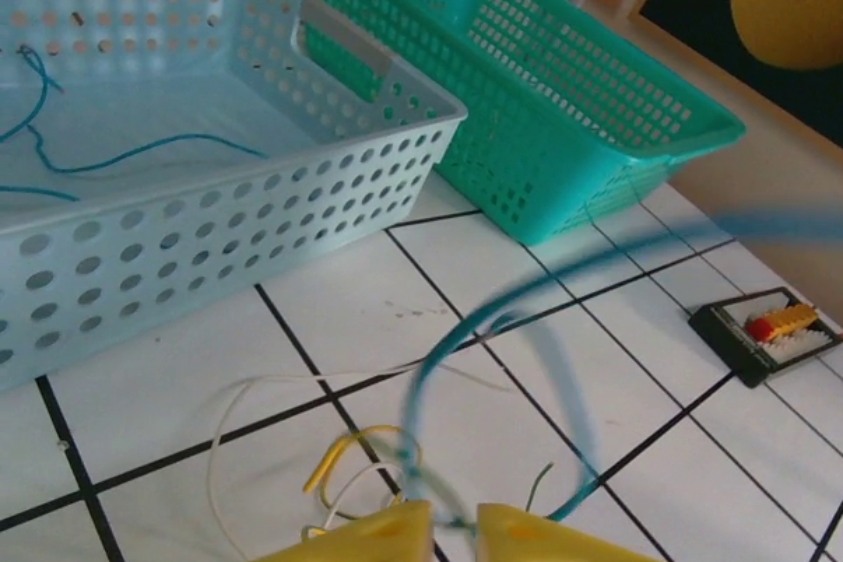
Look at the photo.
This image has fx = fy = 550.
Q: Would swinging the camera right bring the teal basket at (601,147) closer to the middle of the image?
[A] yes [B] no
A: A
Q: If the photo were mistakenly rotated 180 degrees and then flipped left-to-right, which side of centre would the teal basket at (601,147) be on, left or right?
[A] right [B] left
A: A
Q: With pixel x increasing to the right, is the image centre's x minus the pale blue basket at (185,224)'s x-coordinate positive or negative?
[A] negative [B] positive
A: B
